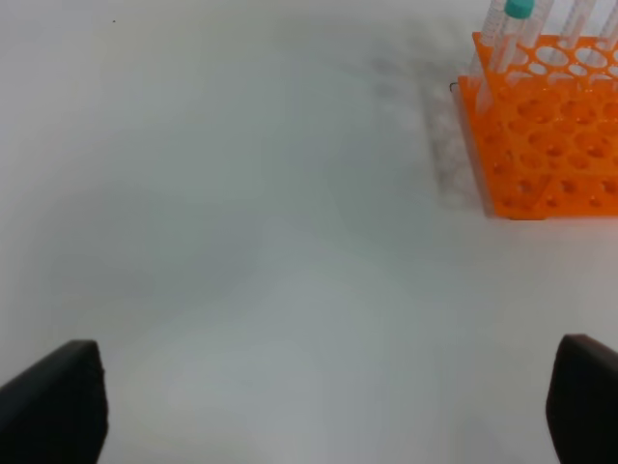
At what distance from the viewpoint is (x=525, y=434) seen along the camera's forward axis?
0.37 metres

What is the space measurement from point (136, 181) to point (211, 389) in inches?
7.53

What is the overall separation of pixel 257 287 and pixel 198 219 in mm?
78

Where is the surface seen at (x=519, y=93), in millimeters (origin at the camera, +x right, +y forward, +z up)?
(170, 492, 118)

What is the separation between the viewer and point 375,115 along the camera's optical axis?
547 mm

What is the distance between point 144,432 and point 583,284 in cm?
32.9

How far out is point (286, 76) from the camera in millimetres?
570

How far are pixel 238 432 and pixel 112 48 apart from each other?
0.40 meters

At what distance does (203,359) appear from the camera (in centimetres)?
38.8

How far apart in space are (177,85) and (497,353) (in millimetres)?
367

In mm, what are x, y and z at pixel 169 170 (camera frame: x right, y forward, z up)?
(-120, 486, 53)

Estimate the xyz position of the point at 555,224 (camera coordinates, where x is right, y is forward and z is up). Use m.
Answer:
(0.197, 0.482, 0.008)

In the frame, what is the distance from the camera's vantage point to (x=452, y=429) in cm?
37.1

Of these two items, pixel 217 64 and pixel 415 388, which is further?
pixel 217 64

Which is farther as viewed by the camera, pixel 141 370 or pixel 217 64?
pixel 217 64

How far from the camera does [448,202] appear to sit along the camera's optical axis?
488 millimetres

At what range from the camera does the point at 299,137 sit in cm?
52.1

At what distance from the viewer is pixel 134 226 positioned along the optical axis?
1.473 feet

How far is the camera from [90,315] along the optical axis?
1.316ft

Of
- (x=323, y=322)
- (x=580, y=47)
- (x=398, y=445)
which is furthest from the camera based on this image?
(x=580, y=47)

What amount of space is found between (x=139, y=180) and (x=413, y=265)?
23.0cm

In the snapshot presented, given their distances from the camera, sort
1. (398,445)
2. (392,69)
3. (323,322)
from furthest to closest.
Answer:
(392,69) > (323,322) > (398,445)
